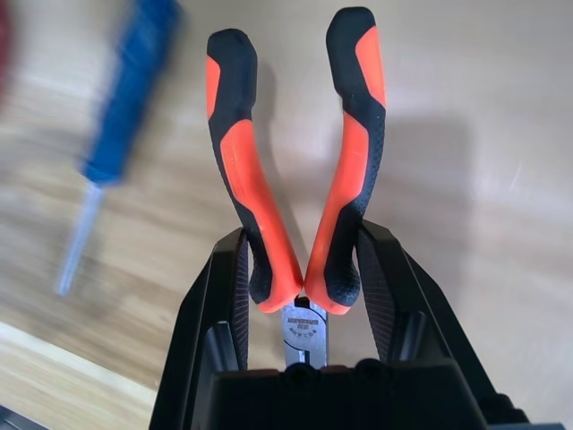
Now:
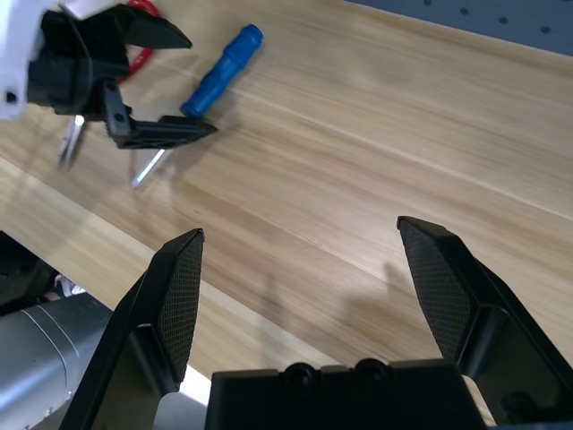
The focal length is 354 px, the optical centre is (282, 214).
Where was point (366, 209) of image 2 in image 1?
hidden
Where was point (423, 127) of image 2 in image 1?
[471, 100]
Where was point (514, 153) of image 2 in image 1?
out of view
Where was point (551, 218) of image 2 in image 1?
out of view
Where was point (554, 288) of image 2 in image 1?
out of view
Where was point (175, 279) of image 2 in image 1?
on the gripper
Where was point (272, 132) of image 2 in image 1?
hidden
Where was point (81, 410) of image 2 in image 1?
on the gripper
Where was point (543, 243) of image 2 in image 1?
out of view
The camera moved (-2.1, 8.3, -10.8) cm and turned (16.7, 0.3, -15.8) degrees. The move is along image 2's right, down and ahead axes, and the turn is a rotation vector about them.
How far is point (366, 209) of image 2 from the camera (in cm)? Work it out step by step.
Same point in image 1: hidden, so can't triangulate
Estimated depth ≈ 25.7 cm
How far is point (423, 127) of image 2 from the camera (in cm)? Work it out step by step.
Same point in image 1: (471, 100)
Lens distortion: small
With the camera's turn undone = (471, 100) rotated by (-16.7, -0.3, 15.8) degrees = (473, 259)
Disparity in y = 259 - 127 = 132 px
Pixels from centre = 259 - 214 = 45 px
Depth = (focal length · move down - pixels from centre · move ahead) / disparity = (354 · 8.3 - 45 · (-10.8)) / 132 = (2938.2 - (-486)) / 132 = 3424.2 / 132 = 25.9 cm
